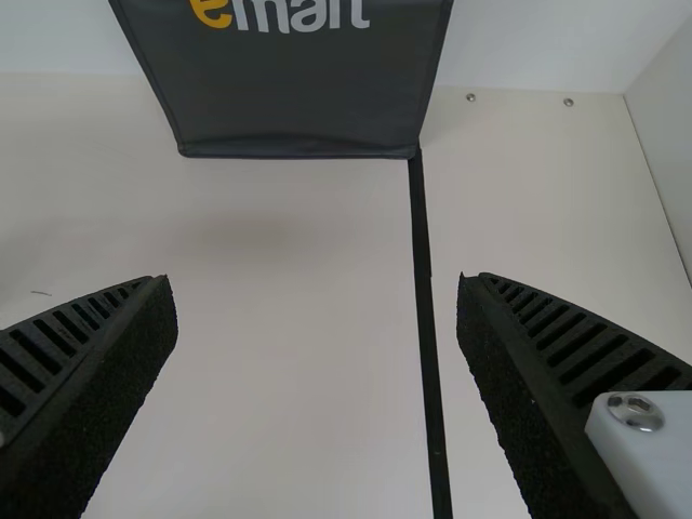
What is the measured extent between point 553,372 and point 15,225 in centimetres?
57.9

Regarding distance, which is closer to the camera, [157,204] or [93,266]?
[93,266]

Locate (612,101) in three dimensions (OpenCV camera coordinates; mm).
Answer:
(382, -227, 604)

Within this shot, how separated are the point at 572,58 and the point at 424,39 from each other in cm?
29.3

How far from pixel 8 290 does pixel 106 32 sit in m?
0.331

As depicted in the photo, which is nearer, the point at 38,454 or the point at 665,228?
the point at 38,454

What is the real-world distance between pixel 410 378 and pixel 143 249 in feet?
1.055

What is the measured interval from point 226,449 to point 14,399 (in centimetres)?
35.8

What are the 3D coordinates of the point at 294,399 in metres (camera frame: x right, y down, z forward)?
(-0.050, 0.136, 0.410)

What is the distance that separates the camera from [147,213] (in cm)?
49.1

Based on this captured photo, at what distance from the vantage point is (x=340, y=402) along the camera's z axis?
1.349 ft

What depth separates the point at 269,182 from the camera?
516mm

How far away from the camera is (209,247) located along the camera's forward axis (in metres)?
0.475

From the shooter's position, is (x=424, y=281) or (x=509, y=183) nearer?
(x=424, y=281)

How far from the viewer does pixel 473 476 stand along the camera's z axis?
389mm

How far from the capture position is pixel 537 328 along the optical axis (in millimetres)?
90

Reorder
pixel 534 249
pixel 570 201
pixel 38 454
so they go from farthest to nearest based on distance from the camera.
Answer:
pixel 570 201, pixel 534 249, pixel 38 454

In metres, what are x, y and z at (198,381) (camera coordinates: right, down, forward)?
(-0.145, 0.119, 0.413)

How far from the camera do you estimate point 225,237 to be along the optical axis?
482 millimetres

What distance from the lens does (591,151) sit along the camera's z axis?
0.562m

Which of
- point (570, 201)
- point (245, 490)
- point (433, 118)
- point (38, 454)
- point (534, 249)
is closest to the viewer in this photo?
point (38, 454)

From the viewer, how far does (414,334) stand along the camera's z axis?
443 mm

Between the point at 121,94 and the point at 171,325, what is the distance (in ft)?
1.873
